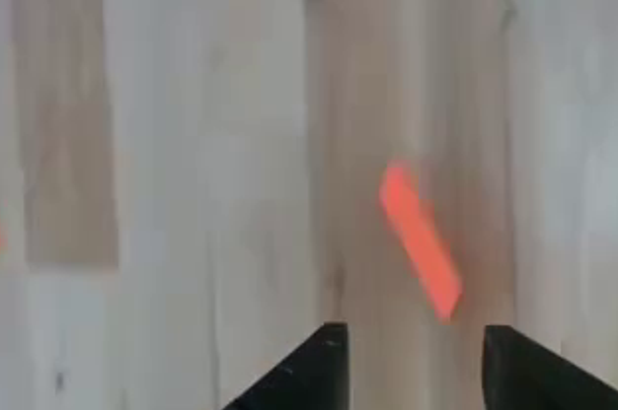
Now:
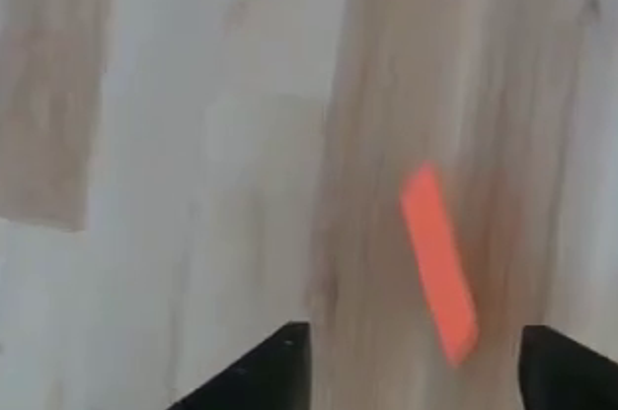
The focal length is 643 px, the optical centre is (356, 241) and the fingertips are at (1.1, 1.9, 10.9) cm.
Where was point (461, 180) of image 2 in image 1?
[427, 172]
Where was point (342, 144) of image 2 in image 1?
[323, 160]
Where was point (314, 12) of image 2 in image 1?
[281, 54]
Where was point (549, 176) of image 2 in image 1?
[500, 158]
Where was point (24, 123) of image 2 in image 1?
[53, 187]
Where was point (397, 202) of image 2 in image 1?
[377, 199]
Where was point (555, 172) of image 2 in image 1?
[504, 154]
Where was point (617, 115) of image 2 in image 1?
[546, 102]
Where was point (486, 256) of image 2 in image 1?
[459, 231]
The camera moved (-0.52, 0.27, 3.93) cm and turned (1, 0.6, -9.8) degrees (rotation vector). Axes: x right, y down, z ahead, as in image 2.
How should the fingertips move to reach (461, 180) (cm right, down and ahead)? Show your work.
Same point in image 1: (427, 172)
Lens distortion: small
Corrected for the turn = (427, 172) rotated by (-1, -0.6, 9.8) degrees = (430, 196)
Shift in x = 430 - 461 = -31 px
Pixels from centre = 430 - 356 = 74 px
Depth = (focal length * move right - pixels from centre * move ahead) / shift = (643 * (-0.52) - 74 * 3.93) / (-31) = (-334.36 - 290.82) / (-31) = -625.18 / (-31) = 20.2 cm
Right of the camera = (x - centre x) * depth / focal length = (461 - 356) * 20.2 / 643 = 3.3 cm
Down from the camera = (y - centre y) * depth / focal length = (180 - 241) * 20.2 / 643 = -1.9 cm
Offset = (right, down, depth) - fingertips = (3.3, -1.9, 20.2) - (1.1, 1.9, 10.9) = (2.2, -3.8, 9.3) cm
Between the fingers? no
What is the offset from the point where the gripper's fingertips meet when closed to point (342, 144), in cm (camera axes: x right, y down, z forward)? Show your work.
Same point in image 1: (323, 160)
Lens distortion: small
Corrected for the turn = (323, 160) rotated by (-1, -0.6, 9.8) degrees = (330, 166)
Shift in y = 166 - 144 = 22 px
Pixels from centre = 166 - 241 = -75 px
Depth = (focal length * move down - pixels from centre * move ahead) / shift = (643 * 0.27 - (-75) * 3.93) / 22 = (173.61 - (-294.75)) / 22 = 468.36 / 22 = 21.3 cm
Right of the camera = (x - centre x) * depth / focal length = (342 - 356) * 21.3 / 643 = -0.5 cm
Down from the camera = (y - centre y) * depth / focal length = (144 - 241) * 21.3 / 643 = -3.2 cm
Offset = (right, down, depth) - fingertips = (-0.5, -3.2, 21.3) - (1.1, 1.9, 10.9) = (-1.6, -5.1, 10.4) cm
Between the fingers? no
